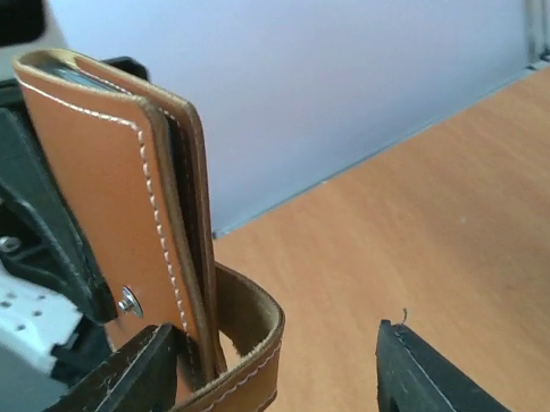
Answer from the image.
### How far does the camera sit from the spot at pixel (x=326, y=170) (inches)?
31.2 inches

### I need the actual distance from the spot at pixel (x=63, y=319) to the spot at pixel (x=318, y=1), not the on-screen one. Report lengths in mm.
527 millimeters

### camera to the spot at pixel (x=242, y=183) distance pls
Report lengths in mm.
765 millimeters

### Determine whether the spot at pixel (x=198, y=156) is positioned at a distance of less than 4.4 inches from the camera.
Yes

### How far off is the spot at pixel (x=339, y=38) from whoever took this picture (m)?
0.672 meters

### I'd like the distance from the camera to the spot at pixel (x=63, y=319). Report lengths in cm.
43.5 centimeters

